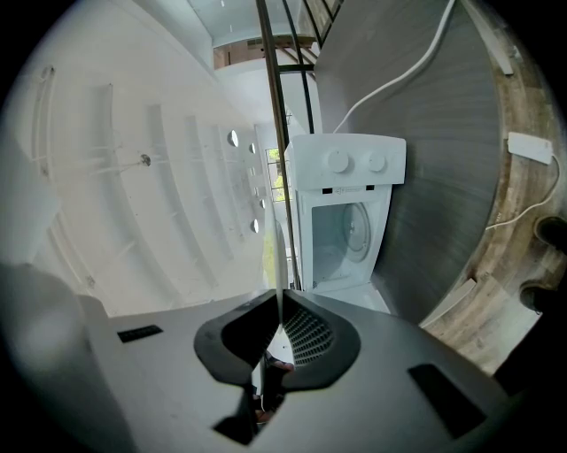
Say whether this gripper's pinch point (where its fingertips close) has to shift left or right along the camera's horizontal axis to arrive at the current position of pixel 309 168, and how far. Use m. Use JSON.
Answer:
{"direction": "right", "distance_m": 0.055}

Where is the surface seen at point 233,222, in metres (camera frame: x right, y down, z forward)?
(-2.196, -0.122, 5.761)

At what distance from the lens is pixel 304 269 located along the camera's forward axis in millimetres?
360

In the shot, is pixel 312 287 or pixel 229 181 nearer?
pixel 312 287

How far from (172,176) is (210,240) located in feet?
7.903

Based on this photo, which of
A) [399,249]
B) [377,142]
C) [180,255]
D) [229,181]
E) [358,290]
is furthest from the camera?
[229,181]

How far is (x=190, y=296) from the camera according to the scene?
9.347ft

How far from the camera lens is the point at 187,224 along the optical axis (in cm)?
325.8

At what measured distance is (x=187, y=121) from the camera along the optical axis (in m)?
2.915

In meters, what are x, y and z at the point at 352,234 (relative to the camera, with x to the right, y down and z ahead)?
(0.253, 0.032, 0.454)

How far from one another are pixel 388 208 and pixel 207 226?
489.8 centimetres

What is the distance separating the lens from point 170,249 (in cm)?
258.7

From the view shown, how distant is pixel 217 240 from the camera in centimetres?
476.4

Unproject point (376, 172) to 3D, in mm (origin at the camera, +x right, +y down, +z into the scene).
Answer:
(187, -106, 223)

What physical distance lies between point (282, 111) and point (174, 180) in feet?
11.407

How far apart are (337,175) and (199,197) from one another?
184.94 inches

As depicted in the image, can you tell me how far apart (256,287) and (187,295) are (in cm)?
215.6

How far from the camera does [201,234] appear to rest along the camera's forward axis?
388.7 cm

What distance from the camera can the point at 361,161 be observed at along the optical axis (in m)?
0.214

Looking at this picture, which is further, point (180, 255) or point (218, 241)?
point (218, 241)

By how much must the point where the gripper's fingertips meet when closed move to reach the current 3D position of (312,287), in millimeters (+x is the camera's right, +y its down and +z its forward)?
(104, 152, 300)

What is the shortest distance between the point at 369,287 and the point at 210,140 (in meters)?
5.872

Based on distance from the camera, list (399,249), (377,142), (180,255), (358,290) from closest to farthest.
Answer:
(377,142) < (399,249) < (358,290) < (180,255)

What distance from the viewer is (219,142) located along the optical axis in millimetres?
4611

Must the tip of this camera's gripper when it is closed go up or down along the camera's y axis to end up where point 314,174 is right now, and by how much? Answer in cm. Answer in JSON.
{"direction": "up", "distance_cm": 14.4}

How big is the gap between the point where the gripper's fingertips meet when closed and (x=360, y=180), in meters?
0.246
